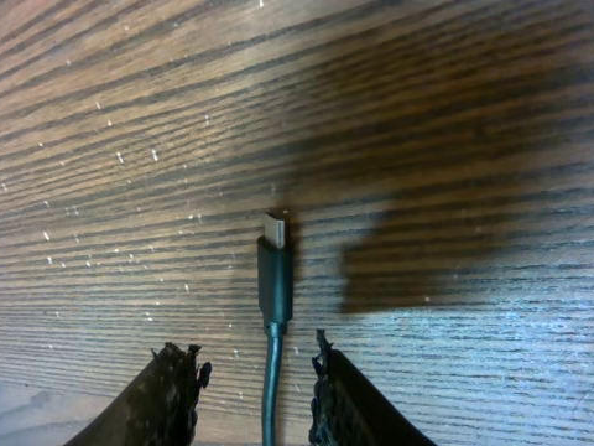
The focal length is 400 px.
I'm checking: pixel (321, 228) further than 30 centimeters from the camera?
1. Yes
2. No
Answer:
2
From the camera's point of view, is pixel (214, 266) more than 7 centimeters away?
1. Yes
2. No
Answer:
1
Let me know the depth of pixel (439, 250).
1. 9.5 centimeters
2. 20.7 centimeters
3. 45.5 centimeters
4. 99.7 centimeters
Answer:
1
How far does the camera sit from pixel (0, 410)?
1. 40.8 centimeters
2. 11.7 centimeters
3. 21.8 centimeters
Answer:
3
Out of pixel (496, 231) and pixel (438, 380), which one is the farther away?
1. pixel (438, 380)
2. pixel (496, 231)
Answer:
1
